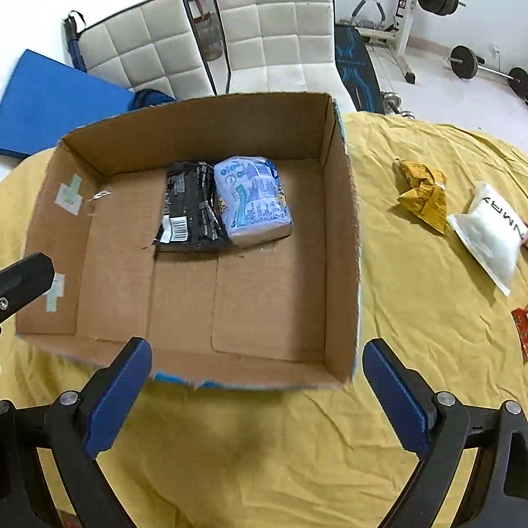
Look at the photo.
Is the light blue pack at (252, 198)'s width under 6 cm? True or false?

false

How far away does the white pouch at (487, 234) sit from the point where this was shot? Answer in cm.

I'd say 24.1 cm.

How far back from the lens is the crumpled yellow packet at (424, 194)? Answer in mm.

267 mm from the camera.

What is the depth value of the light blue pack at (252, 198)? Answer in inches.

Roughly 10.6 in from the viewpoint.

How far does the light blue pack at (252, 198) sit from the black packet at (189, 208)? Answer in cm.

Just about 7.9 cm.

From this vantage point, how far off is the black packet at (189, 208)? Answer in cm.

It's roughly 30.1 cm from the lens.

